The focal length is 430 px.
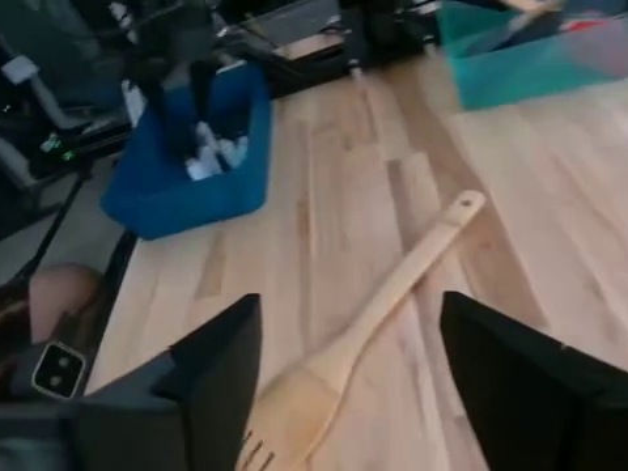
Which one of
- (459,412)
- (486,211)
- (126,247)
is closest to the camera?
(459,412)

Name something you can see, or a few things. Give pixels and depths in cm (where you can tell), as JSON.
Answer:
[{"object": "turner", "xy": [364, 321], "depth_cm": 34.1}, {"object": "blue tray", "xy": [199, 177]}]

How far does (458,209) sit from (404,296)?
9.7 centimetres

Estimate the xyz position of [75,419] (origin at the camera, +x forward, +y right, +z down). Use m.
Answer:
(0.036, -0.020, 0.015)

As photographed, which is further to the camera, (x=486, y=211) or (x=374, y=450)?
(x=486, y=211)

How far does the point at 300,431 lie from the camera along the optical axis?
11.99 inches

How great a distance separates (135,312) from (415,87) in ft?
1.43

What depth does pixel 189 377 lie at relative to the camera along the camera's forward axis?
6.4cm

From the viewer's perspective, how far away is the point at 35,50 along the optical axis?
215.1 cm

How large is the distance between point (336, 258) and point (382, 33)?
1.204 feet

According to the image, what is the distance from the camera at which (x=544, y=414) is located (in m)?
0.07

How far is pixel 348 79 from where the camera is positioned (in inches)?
24.56

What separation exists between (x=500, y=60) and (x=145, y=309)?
0.45m

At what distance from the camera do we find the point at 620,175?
35.6cm

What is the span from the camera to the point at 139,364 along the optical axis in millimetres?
400

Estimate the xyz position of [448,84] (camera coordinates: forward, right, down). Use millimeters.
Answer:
(531, 169, -191)

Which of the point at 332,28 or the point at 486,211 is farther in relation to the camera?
the point at 332,28

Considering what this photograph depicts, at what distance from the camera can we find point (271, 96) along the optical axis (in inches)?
25.84
